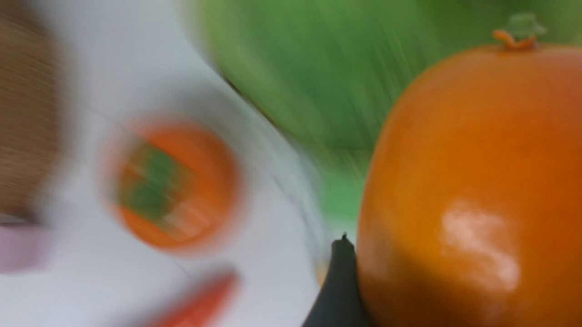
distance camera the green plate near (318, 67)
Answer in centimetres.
28
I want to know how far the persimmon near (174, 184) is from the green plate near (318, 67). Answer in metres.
0.12
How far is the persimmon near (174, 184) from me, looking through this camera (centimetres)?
25
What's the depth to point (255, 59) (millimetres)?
278
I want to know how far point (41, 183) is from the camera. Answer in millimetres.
323
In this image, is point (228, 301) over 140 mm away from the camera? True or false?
True
